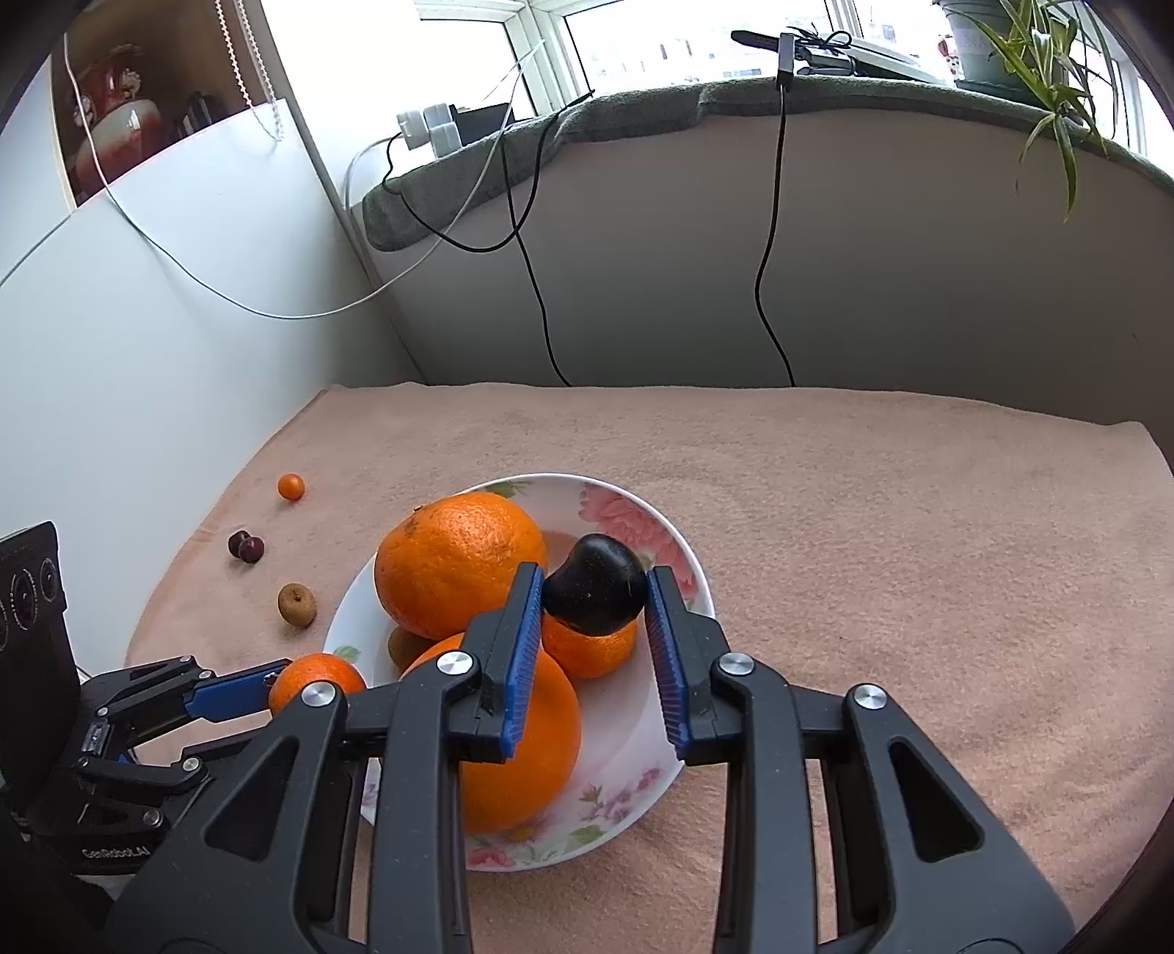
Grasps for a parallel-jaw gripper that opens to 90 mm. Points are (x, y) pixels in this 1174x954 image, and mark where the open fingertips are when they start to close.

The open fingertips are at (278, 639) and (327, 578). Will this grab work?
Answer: Yes

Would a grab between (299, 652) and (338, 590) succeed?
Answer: No

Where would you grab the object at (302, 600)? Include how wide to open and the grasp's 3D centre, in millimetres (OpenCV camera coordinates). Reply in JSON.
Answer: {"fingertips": [[284, 638], [321, 580]], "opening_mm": 49, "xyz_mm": [-186, 94, 239]}

